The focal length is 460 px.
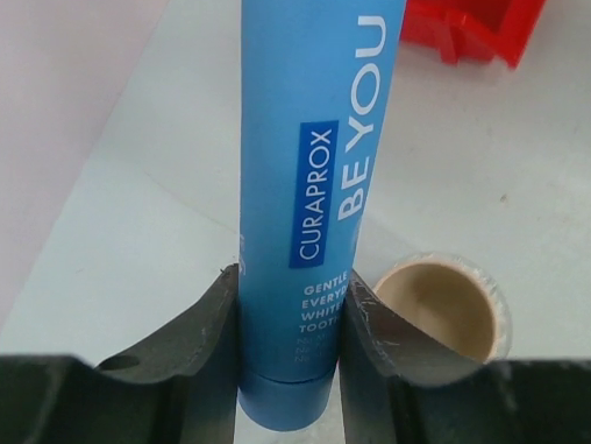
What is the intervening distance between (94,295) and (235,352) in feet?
1.540

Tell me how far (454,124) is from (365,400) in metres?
0.344

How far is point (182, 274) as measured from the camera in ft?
1.594

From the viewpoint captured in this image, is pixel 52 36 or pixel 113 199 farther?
pixel 113 199

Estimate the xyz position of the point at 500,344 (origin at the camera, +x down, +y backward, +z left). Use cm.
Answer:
(9.3, -34.5, -15.7)

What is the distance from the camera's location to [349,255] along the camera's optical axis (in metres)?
0.105

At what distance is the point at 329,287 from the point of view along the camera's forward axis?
105 millimetres

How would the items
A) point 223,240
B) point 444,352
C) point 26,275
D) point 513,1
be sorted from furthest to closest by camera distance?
1. point 26,275
2. point 223,240
3. point 513,1
4. point 444,352

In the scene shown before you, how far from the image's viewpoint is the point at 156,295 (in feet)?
1.627

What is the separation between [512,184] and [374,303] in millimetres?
300

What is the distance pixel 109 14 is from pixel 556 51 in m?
0.456

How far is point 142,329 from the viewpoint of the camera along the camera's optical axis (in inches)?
19.59

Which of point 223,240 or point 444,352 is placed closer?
point 444,352

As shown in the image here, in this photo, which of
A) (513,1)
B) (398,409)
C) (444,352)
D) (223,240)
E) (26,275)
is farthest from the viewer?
(26,275)

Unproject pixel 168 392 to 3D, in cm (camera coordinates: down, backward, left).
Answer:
(2.3, -6.1, 1.7)

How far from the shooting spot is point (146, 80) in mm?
551

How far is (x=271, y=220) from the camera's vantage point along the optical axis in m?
0.093

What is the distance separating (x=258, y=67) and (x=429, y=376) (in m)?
0.058

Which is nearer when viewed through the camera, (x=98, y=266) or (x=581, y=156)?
(x=581, y=156)

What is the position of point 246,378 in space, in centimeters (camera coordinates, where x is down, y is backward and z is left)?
(4.2, -12.3, 1.3)

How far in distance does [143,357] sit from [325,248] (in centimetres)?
4.1

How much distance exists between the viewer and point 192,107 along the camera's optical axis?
0.515 meters

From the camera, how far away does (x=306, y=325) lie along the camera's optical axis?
10.7 centimetres
